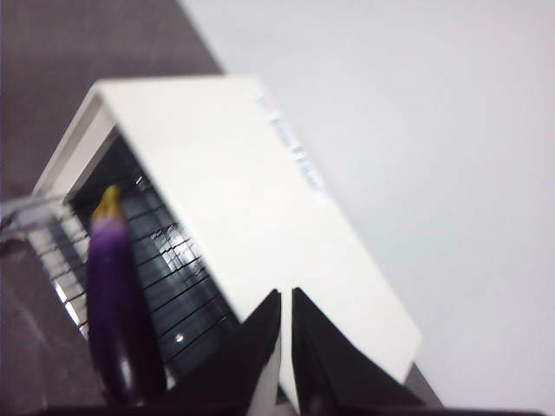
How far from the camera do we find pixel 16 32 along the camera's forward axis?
1.664ft

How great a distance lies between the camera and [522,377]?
0.67m

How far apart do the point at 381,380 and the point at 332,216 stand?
0.36 m

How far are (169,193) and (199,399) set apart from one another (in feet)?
0.80

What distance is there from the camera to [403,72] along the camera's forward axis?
0.61 meters

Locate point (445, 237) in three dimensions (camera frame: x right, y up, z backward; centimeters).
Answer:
(26.9, -5.1, -65.7)

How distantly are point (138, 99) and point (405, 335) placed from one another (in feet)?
1.14

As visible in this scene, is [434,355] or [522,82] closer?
[522,82]

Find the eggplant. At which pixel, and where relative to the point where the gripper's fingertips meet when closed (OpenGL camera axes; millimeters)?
(122, 303), offset (-116, -40, -157)

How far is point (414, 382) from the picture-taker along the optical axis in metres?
0.73

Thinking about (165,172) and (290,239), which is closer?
(165,172)

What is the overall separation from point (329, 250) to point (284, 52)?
0.45 m

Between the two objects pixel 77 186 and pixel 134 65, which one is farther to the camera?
pixel 134 65

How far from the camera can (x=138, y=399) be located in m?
0.26

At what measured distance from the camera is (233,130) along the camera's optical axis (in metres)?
0.38

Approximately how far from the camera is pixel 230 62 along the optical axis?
0.77 m

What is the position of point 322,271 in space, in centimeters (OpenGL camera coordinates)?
(3.6, -6.2, -37.1)

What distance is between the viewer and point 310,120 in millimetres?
717
